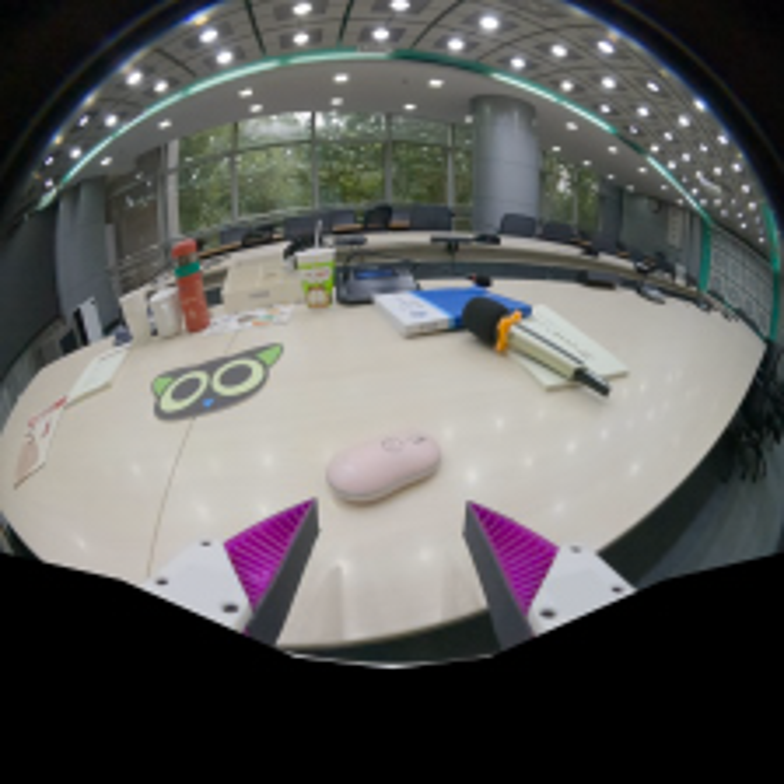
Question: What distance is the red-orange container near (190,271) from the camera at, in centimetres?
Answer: 54.1 centimetres

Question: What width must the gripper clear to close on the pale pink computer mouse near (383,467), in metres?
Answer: 0.046 metres

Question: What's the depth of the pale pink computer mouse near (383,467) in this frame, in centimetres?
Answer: 25.2 centimetres

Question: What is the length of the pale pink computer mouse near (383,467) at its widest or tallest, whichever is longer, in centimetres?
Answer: 9.7 centimetres

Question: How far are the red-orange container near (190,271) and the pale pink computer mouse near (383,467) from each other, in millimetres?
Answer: 630 millimetres

